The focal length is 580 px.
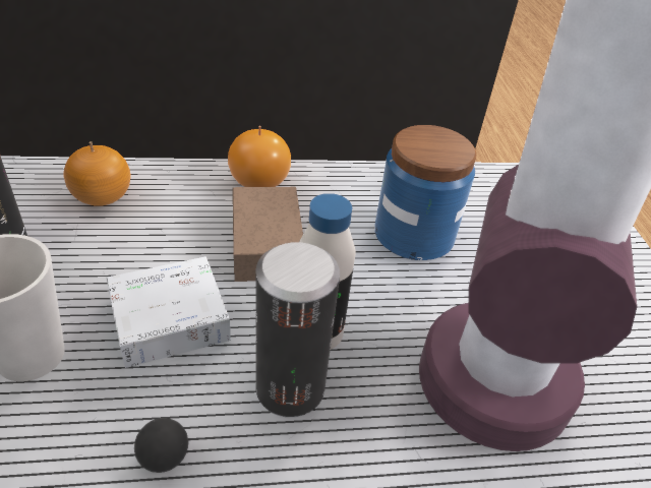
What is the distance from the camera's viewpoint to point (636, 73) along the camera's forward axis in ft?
0.856

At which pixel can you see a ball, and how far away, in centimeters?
(161, 445), 37.9 centimeters

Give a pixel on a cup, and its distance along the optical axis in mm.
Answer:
(12,320), 393 mm

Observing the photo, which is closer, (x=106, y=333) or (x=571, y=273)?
(x=571, y=273)

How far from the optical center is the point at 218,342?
48.2cm

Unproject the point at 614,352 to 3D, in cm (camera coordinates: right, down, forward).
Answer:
(25.6, 9.6, 50.9)

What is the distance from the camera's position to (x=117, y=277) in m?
0.493

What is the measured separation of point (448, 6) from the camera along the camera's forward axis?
0.949 m

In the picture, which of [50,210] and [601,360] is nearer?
[601,360]

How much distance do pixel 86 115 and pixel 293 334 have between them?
0.804 meters

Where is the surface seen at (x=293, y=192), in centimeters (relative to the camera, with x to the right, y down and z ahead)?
(-3.2, -5.2, 58.9)

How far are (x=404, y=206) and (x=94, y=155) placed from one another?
0.303m

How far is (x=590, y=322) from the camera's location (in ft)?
1.109

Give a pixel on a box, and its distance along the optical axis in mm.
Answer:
(262, 225), 547 mm

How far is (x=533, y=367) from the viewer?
401 millimetres

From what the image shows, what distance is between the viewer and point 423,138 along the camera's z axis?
540 millimetres

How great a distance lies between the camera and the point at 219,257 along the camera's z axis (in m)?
0.560

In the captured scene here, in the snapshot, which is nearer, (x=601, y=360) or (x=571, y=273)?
(x=571, y=273)

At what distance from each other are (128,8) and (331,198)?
2.174 ft

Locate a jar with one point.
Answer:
[424,191]

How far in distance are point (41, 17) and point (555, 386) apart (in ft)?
2.917
